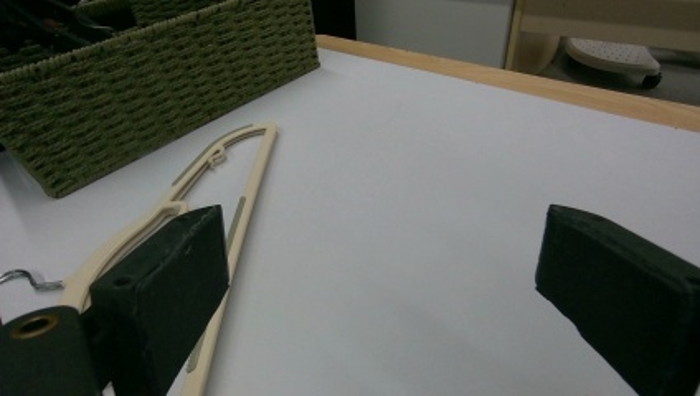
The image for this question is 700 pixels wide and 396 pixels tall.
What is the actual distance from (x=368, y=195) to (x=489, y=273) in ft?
0.39

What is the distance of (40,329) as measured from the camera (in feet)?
0.19

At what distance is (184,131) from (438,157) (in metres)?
0.30

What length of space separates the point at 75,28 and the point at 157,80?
0.441ft

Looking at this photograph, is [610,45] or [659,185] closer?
[659,185]

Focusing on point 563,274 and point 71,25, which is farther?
point 71,25

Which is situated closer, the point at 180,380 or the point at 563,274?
the point at 563,274

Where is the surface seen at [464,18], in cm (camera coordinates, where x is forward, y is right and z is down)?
(139.6, 45.2, -70.0)

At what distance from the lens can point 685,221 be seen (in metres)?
0.25

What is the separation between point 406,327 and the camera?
0.711 ft

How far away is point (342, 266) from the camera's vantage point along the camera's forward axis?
258 millimetres

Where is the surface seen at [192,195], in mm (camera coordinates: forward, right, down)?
(341, -149, -2)

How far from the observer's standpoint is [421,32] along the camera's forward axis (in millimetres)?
1514

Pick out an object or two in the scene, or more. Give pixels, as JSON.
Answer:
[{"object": "beige hanger", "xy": [255, 185]}]

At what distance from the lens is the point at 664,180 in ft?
0.92

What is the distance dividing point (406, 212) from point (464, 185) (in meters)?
0.06

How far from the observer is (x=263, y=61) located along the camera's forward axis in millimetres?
466

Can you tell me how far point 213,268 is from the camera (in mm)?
86
